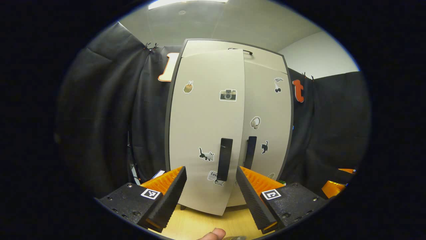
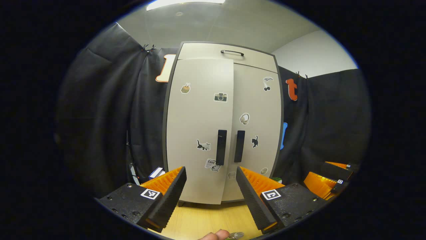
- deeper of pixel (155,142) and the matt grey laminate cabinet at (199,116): pixel (155,142)
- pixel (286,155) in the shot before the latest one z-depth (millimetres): 350
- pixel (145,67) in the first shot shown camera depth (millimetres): 646
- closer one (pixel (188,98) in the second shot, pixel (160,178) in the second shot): pixel (160,178) in the second shot
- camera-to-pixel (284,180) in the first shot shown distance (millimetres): 776
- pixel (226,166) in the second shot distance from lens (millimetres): 381
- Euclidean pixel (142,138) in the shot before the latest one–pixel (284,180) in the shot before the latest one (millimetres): 1442
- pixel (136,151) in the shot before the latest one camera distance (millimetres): 649
